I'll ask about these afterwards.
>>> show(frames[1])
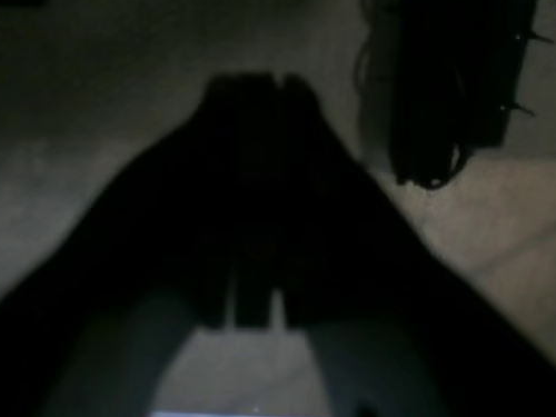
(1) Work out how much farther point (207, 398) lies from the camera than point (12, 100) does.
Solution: 14.4 inches
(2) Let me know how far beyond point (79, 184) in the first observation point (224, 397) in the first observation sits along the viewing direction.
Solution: 11.0 inches
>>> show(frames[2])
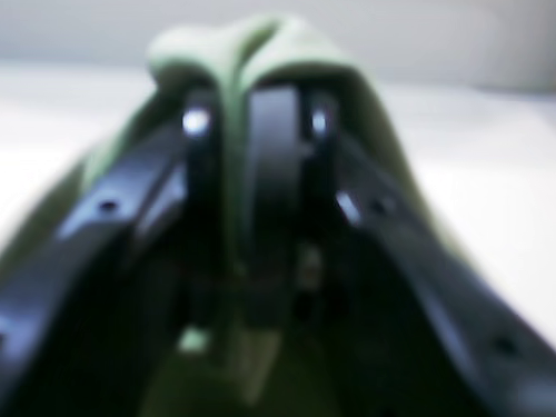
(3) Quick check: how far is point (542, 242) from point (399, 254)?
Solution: 18.8 inches
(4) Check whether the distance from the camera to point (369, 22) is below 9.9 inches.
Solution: no
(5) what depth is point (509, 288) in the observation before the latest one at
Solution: 37.5 inches
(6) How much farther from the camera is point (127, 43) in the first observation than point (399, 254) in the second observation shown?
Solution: 23.5 inches
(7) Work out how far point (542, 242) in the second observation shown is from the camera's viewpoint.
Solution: 20.1 inches
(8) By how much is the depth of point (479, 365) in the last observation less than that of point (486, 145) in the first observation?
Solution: 24.9 inches
